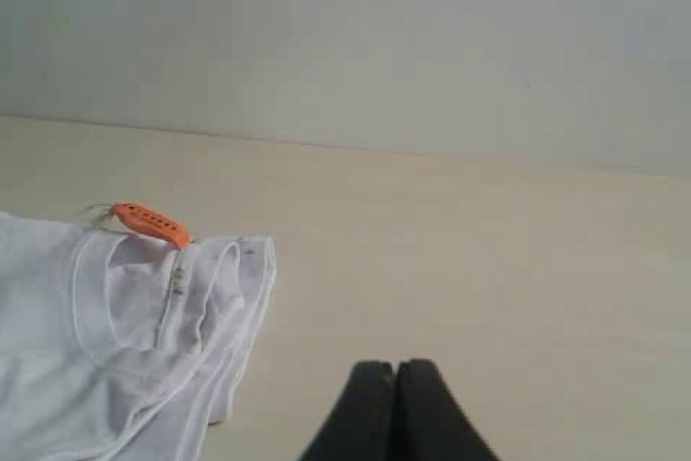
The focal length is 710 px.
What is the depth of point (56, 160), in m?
0.62
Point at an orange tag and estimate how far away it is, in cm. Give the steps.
Location: (144, 221)
Endpoints: (113, 205), (187, 242)
Apparent size = √((187 − 113)² + (242 − 205)²) = 83 px
Physical size ≈ 5.2 cm
Depth = focal length × physical size ÷ apparent size = 710 × 5.2 ÷ 83 = 44.5 cm
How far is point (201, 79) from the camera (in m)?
0.66
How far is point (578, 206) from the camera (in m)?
0.62
